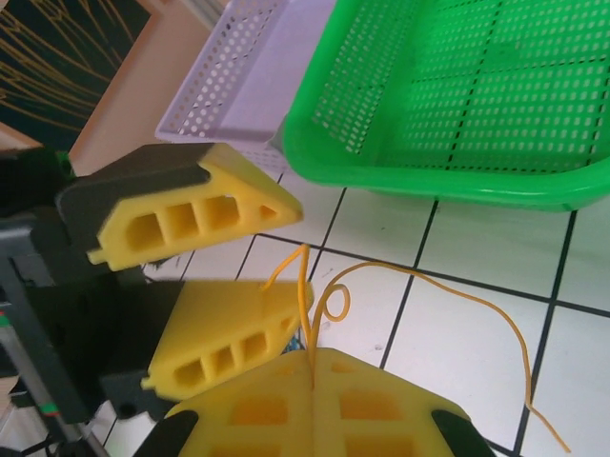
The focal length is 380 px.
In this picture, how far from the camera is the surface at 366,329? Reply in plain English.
0.316 metres, roughly.
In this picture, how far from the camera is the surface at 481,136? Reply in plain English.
0.323 metres, roughly.
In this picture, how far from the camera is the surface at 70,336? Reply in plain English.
0.115 metres, roughly.
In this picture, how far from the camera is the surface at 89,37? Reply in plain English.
0.623 metres, roughly.
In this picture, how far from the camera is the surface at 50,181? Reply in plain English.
0.123 metres, roughly.
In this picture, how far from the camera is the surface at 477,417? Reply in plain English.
0.247 metres, roughly.
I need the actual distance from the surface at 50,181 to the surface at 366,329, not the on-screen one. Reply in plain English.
Close to 0.256 metres.
